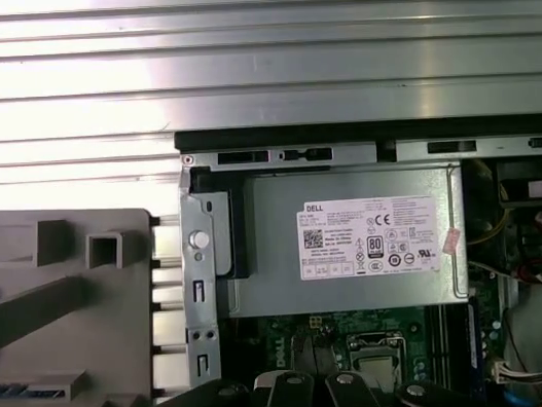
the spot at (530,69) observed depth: 14.8 in
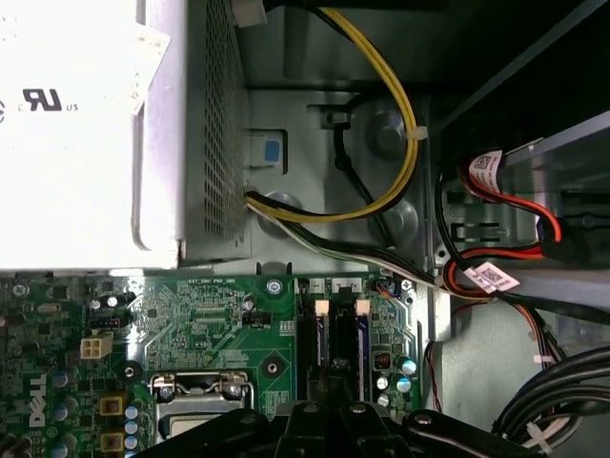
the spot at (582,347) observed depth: 6.5 in
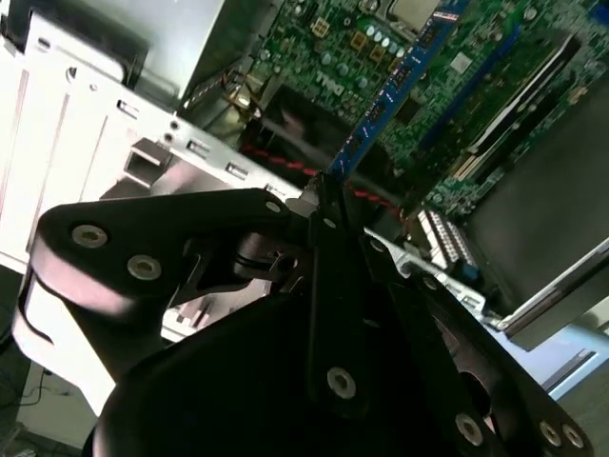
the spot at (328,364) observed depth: 2.7 in
